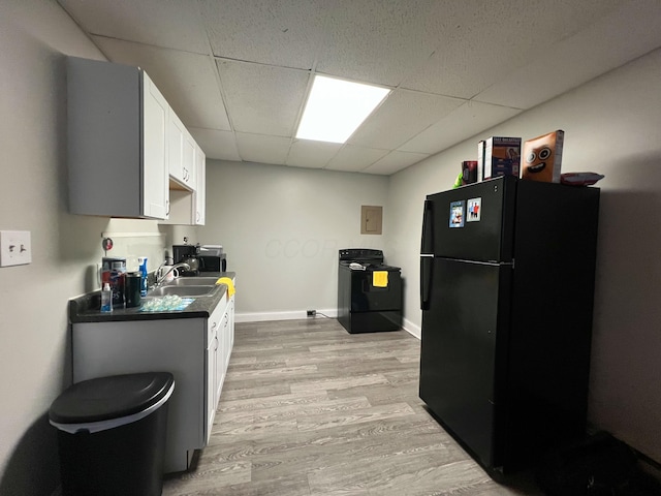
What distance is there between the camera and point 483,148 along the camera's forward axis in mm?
1609

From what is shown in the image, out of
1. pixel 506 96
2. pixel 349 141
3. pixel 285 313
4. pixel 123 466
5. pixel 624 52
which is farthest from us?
pixel 285 313

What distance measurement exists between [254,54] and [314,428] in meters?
2.41

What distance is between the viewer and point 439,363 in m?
1.87

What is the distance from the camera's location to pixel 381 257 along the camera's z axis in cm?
432

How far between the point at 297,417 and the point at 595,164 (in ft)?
8.63

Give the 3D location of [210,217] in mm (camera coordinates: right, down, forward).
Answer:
(-1715, -434, 3764)

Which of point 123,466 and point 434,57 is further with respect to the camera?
point 434,57

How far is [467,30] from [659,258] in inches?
61.9

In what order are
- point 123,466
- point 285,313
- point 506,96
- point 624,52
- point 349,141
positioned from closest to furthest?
point 123,466
point 624,52
point 506,96
point 349,141
point 285,313

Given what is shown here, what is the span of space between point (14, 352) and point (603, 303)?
2980 millimetres

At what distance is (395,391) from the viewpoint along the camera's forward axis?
2275 mm

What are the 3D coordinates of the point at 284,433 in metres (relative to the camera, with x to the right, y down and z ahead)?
(-0.31, 1.25, 1.78)

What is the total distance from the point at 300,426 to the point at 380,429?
22.1 inches

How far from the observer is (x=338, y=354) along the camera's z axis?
2.94m

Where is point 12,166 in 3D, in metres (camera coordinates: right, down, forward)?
(-1.22, -0.31, 1.02)

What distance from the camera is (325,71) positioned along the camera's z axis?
5.51ft

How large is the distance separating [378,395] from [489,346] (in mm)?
1130

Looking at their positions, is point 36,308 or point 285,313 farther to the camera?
point 285,313

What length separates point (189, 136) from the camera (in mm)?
2229

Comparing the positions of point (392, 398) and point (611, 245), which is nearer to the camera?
point (611, 245)

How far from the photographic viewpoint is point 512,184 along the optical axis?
1371 millimetres

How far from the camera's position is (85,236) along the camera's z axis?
1.44 metres
